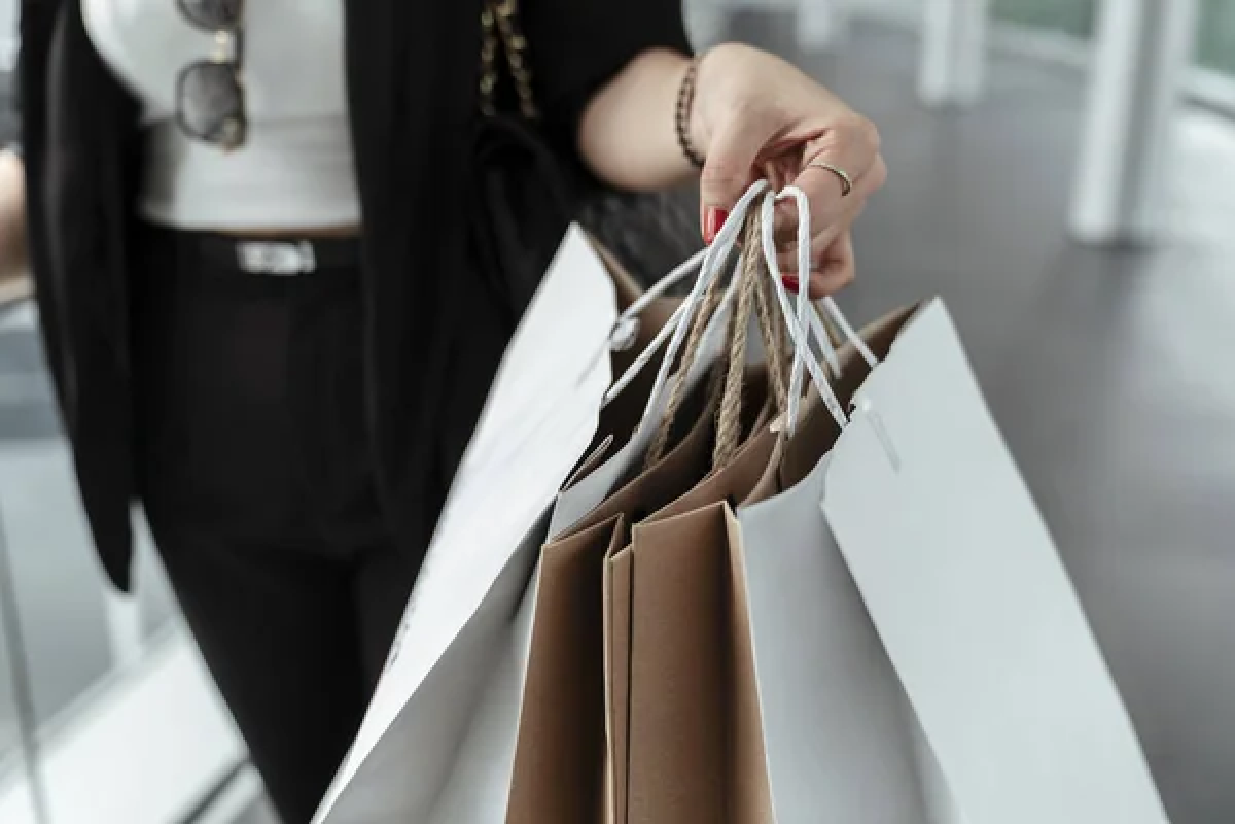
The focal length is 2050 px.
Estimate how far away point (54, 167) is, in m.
1.469
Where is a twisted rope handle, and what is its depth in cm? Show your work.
Pixel: (739, 345)
Edges: (731, 460), (758, 213)
Size in pixels = √((758 - 731)² + (460 - 213)²) = 248 px
Real size ≈ 12.1 cm
Distance from the camera = focal length × real size / size in pixels = 2050 × 12.1 / 248 = 100.0 cm
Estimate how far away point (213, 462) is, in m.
1.497
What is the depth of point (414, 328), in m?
1.405
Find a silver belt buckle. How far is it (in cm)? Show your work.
Pixel: (276, 258)
Edges: (237, 256), (315, 260)
Size in pixels = √((315 - 237)² + (260 - 256)²) = 78 px
Real size ≈ 5.5 cm
Distance from the camera = focal length × real size / size in pixels = 2050 × 5.5 / 78 = 144.6 cm
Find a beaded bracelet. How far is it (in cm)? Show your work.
Pixel: (686, 112)
Edges: (688, 159), (696, 54)
Size in pixels = √((696 - 688)² + (159 - 54)²) = 105 px
Real size ≈ 6.3 cm
Distance from the camera = focal length × real size / size in pixels = 2050 × 6.3 / 105 = 123.0 cm
